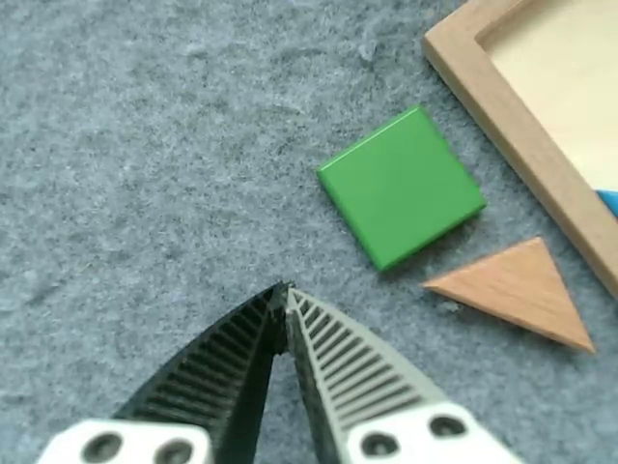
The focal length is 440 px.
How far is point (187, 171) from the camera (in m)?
0.138
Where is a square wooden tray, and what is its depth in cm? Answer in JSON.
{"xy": [511, 111], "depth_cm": 12.1}
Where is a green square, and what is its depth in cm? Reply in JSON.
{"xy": [402, 187], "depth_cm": 12.2}
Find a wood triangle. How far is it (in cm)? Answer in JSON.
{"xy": [511, 292], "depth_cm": 11.7}
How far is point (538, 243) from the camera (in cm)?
11.8
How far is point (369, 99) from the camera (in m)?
0.133
